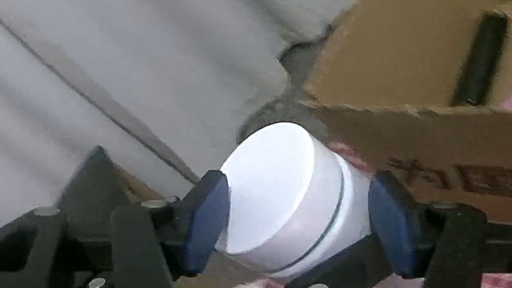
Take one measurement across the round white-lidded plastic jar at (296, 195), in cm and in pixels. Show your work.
Physical size: about 4.0 cm
Opposite edges: (245, 263), (331, 151)
Apparent size = sqrt((331 - 245)^2 + (263 - 151)^2) = 141 px
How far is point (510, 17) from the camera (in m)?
0.32
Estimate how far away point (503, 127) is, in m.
0.15
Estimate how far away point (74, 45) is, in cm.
101.6
